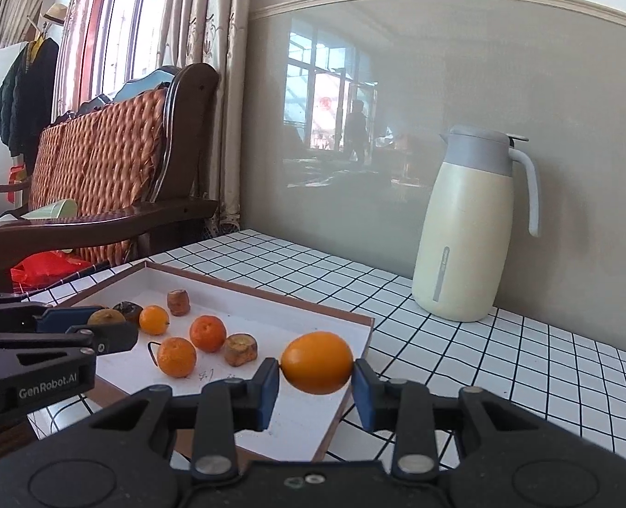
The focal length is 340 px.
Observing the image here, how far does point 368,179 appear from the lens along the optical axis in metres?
0.643

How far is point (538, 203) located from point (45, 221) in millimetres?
773

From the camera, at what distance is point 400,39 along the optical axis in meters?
0.539

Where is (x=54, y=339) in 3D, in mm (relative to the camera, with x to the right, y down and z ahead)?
(-121, 37, 125)

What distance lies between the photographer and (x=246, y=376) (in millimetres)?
316

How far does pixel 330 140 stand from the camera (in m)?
0.675

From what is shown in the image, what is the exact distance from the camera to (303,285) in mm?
540

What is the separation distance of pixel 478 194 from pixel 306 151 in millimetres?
405

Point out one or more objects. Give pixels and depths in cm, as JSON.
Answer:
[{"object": "orange fruit", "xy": [317, 362], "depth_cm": 12.8}, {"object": "checked desk", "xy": [531, 364], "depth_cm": 35.8}]

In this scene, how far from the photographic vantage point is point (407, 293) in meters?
0.539

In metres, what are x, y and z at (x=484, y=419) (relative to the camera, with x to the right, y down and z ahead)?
(0.041, 0.038, 0.068)

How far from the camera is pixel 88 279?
48.1cm

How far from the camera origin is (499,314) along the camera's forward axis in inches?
19.24

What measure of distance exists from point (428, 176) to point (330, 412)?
44.5 cm

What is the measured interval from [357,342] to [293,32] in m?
0.671

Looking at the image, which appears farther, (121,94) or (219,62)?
(121,94)

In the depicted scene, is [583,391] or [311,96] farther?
[311,96]

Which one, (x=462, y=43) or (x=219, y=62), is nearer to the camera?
(x=462, y=43)
